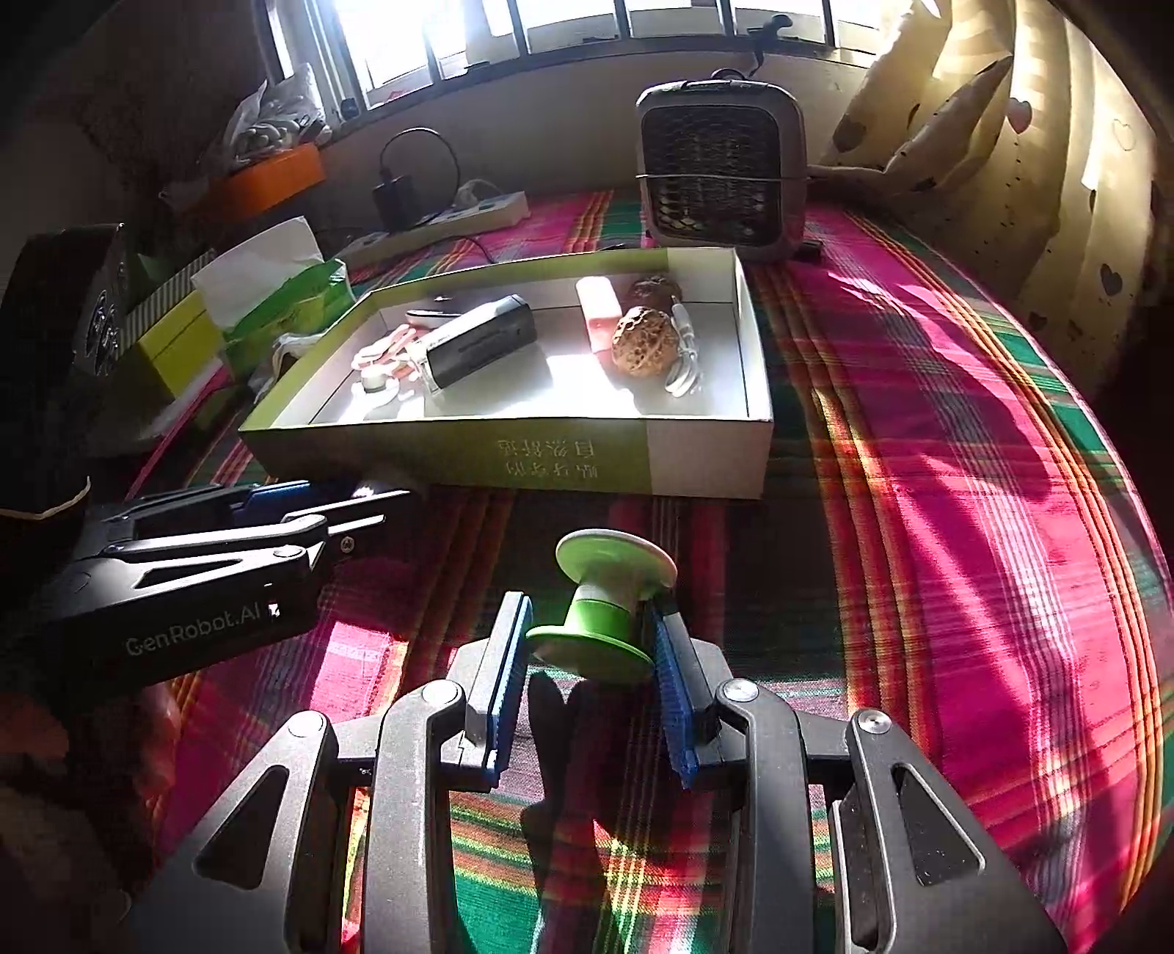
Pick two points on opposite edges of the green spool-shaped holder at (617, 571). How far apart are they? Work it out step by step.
Physical size ≈ 3.8 cm
Opposite edges: (583, 676), (621, 532)
Size in the image = sqrt((621 - 583)^2 + (676 - 532)^2) = 149 px
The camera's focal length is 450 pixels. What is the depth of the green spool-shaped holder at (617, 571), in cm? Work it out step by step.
Distance = focal length * physical size / size in the image = 450 * 3.8 / 149 = 11.5 cm
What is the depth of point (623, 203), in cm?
42.8
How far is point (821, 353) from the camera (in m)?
0.196
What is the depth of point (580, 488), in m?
0.161
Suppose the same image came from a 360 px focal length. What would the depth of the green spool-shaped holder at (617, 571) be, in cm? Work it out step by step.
Distance = focal length * physical size / size in the image = 360 * 3.8 / 149 = 9.2 cm
